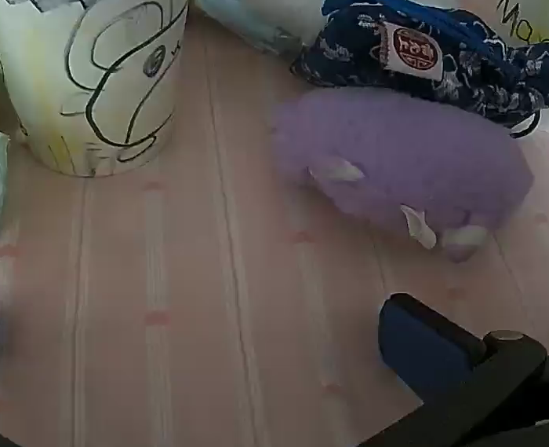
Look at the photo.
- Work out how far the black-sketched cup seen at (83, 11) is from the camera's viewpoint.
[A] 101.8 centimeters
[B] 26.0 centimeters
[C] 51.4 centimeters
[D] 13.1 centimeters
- [D]
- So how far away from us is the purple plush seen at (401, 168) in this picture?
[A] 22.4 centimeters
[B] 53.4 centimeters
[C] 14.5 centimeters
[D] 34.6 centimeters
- [C]
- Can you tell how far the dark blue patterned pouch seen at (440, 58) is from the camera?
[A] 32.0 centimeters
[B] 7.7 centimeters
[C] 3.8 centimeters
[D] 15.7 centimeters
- [D]
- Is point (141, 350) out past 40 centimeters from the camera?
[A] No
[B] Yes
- [A]
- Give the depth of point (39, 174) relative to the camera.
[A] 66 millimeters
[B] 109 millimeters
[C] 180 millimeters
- [C]
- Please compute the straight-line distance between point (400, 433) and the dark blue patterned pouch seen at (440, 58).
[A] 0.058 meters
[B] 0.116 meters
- [B]
